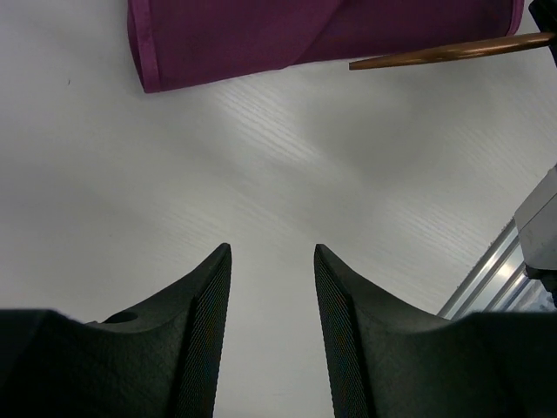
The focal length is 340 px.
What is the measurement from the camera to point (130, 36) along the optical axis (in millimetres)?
191

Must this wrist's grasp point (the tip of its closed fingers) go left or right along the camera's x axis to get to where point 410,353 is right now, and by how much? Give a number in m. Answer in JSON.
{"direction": "right", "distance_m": 0.022}

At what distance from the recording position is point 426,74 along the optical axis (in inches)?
9.75

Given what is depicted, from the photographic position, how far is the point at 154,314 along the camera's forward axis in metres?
0.074

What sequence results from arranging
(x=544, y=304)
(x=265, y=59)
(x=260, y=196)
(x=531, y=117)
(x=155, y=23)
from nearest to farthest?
(x=155, y=23), (x=265, y=59), (x=260, y=196), (x=531, y=117), (x=544, y=304)

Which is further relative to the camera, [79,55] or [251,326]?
[251,326]

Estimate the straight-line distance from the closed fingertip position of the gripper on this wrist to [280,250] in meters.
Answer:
0.119

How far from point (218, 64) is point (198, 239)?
4.75 inches

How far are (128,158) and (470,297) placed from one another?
13.09 inches

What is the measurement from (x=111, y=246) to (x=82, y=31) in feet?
0.438

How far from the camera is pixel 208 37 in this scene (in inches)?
7.50

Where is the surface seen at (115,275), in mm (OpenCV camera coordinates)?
(-118, 46, 244)

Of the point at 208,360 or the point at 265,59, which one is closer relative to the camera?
the point at 208,360

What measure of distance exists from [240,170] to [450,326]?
21.0cm

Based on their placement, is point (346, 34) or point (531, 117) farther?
point (531, 117)

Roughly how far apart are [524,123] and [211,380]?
1.033ft

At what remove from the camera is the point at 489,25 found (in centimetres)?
22.7

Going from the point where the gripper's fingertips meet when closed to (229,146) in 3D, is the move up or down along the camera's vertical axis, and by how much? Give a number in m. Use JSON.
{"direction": "up", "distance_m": 0.062}

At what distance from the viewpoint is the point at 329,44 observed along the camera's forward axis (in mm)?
210

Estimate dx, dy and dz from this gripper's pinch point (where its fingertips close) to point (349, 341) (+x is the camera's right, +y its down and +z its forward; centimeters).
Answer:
(2.0, 1.2, -7.1)

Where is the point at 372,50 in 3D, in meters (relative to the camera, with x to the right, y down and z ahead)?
(0.061, -0.104, 0.221)

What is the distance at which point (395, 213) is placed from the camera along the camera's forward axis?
28.2cm

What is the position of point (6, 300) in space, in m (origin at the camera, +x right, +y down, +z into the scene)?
(-0.187, 0.062, 0.232)

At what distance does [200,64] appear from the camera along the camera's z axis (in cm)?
19.5

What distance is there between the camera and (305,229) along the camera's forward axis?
26.7 cm

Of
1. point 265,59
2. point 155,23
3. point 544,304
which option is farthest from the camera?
point 544,304

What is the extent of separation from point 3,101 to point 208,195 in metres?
0.129
